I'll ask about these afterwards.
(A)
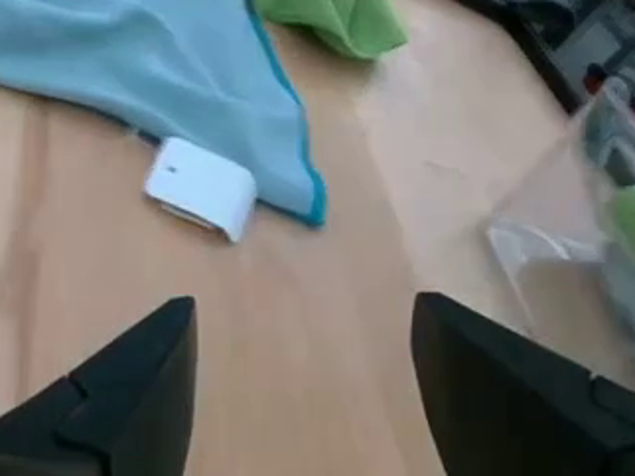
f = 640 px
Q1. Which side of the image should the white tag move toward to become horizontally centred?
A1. right

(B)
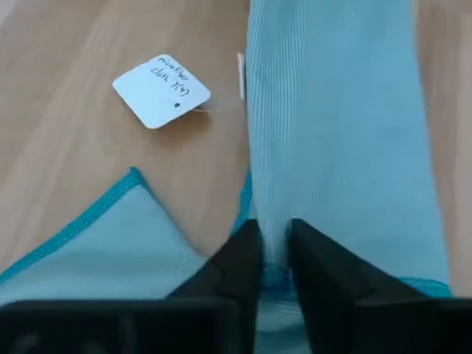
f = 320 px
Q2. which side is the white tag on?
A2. left

